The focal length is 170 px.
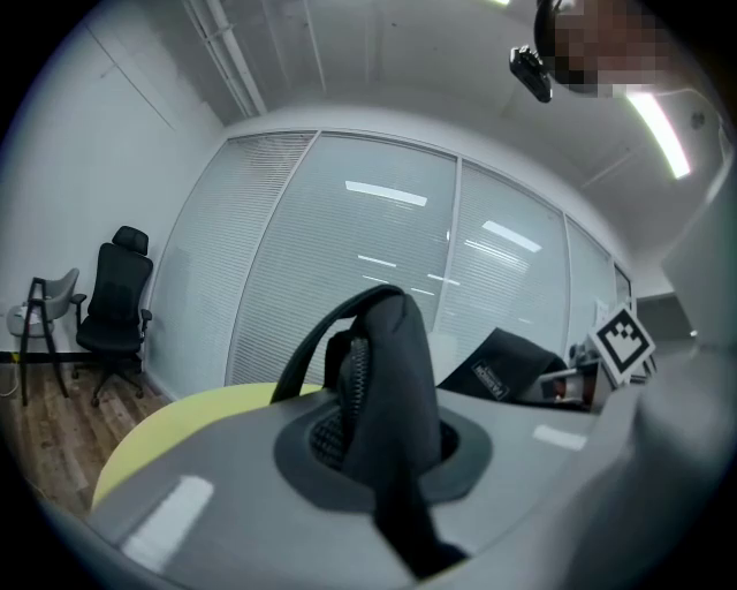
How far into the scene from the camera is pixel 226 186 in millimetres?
1014

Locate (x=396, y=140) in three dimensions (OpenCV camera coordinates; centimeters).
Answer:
(19.9, -118.3, 106.2)

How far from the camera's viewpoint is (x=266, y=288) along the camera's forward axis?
0.895 metres

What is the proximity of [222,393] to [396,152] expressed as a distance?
1.671 m

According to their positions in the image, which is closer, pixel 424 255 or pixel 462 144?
pixel 424 255

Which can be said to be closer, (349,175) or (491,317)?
(491,317)

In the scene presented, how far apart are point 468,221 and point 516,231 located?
41.5 cm

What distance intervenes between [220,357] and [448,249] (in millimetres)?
1513

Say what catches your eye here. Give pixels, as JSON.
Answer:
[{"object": "padded strap", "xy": [386, 379]}]

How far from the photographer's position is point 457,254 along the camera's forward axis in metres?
0.937

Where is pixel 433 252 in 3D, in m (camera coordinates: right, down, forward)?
(0.355, -0.236, 0.936)

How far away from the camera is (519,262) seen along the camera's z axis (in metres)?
0.944

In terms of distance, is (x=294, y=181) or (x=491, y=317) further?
(x=294, y=181)

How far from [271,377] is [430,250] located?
1132 mm

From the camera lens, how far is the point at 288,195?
98.7 cm

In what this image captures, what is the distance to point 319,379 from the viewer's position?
829 mm

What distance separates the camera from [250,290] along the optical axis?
891 millimetres

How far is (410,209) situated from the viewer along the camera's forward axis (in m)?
0.978
